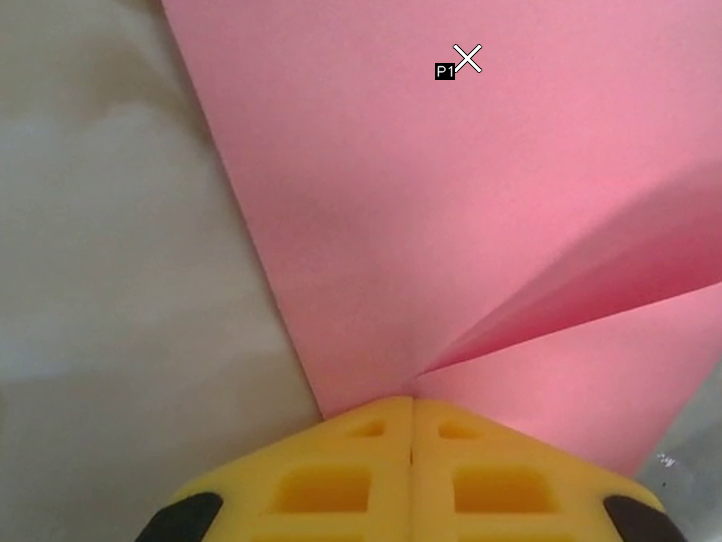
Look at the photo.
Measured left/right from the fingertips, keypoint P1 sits 0.7 centimeters to the right.
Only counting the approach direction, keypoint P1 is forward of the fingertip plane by 1.3 centimeters.
